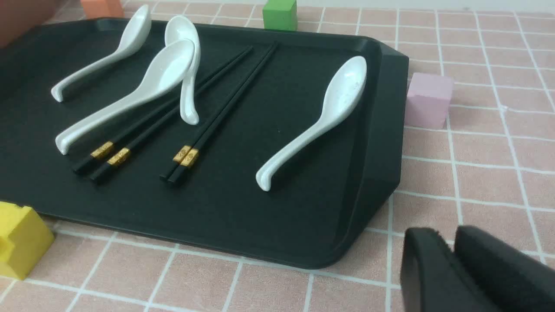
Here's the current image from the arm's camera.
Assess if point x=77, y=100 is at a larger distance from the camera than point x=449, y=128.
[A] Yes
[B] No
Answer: A
